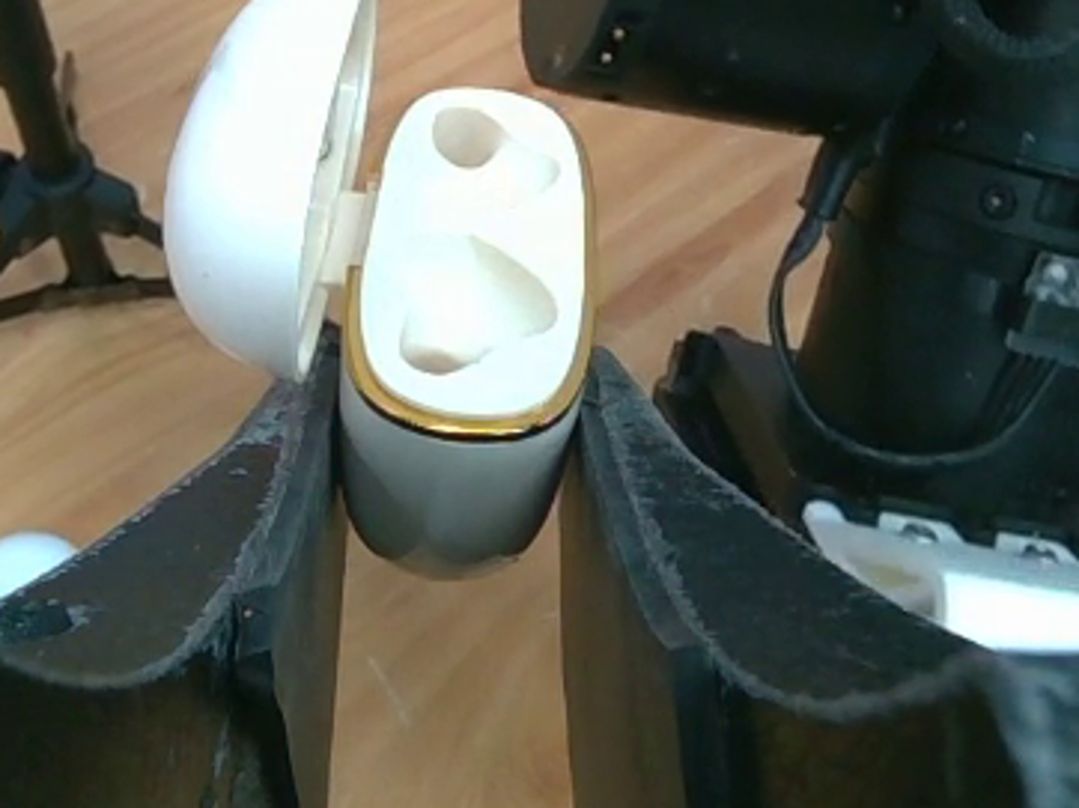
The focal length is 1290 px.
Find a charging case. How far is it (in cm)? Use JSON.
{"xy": [436, 251], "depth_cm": 12.2}
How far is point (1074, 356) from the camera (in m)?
0.211
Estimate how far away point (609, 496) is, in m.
0.104
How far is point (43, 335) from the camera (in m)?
0.435
